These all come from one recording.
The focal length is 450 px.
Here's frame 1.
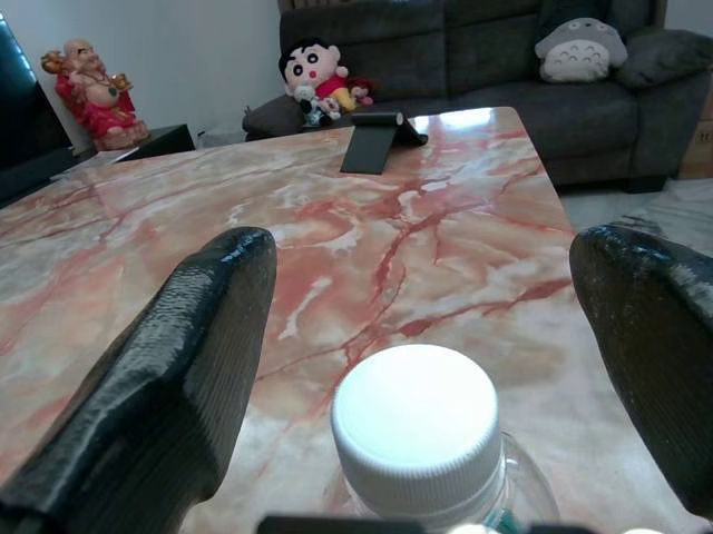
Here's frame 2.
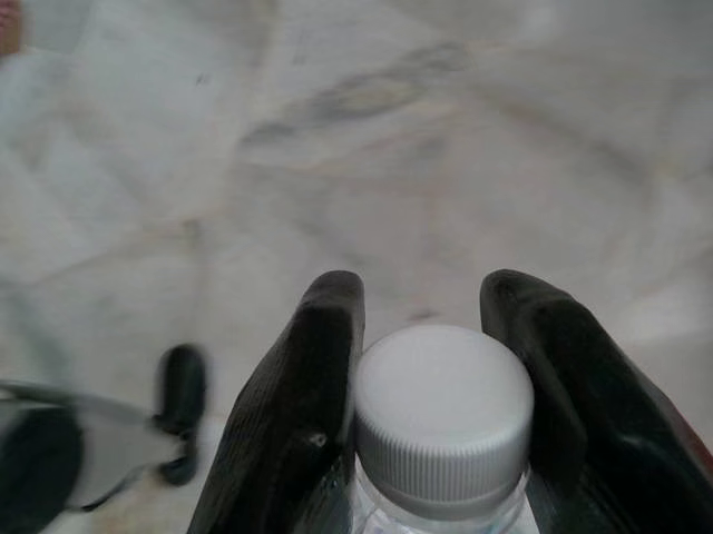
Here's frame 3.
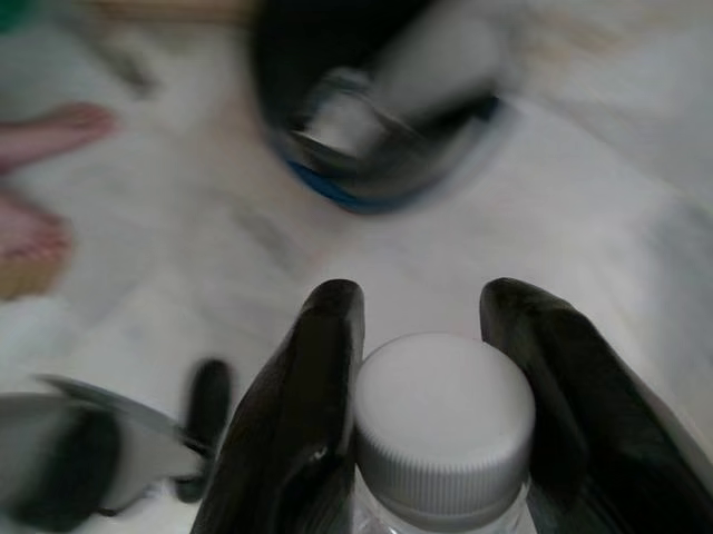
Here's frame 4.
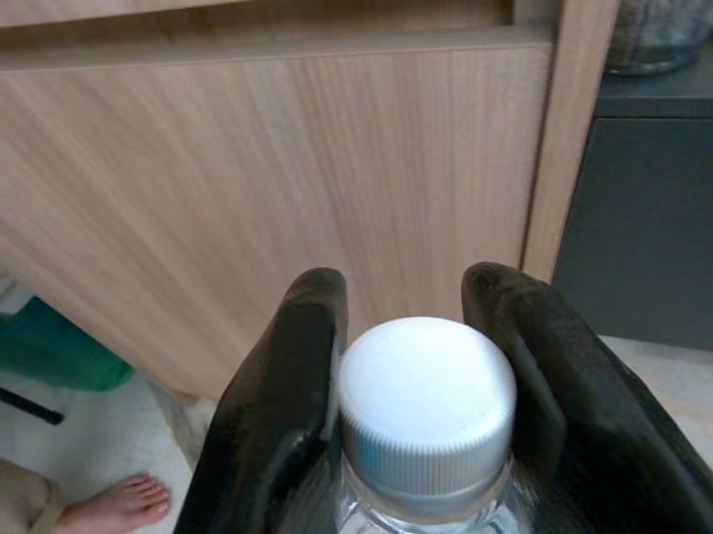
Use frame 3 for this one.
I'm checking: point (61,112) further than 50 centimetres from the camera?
yes

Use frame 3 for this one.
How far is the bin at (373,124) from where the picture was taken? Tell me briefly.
Its depth is about 65.2 centimetres.

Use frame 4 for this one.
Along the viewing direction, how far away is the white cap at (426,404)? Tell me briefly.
That's 6.3 centimetres.

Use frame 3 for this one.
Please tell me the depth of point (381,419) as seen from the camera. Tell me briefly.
The camera is 6.6 centimetres from point (381,419).

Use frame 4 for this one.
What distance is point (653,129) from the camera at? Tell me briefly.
I'd estimate 33.6 centimetres.

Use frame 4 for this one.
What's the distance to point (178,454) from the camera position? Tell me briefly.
Roughly 84.3 centimetres.

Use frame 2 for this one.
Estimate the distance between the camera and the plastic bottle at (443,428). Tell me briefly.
Roughly 6.1 centimetres.

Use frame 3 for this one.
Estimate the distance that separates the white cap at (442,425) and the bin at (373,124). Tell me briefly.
Around 63.0 centimetres.

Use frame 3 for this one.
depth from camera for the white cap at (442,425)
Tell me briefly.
Maybe 6.4 centimetres.

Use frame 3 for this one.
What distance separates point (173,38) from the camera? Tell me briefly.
I'd say 81.3 centimetres.

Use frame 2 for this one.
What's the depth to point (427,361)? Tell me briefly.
That's 7.1 centimetres.

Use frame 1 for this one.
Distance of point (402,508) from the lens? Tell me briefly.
Its depth is about 8.0 centimetres.

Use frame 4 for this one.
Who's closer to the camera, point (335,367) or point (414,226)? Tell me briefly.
Point (335,367) is nearer.

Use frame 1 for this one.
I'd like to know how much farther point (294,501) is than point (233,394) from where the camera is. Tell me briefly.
The gap is 13.0 centimetres.

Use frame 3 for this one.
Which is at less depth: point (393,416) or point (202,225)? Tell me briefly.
Point (393,416) is nearer.

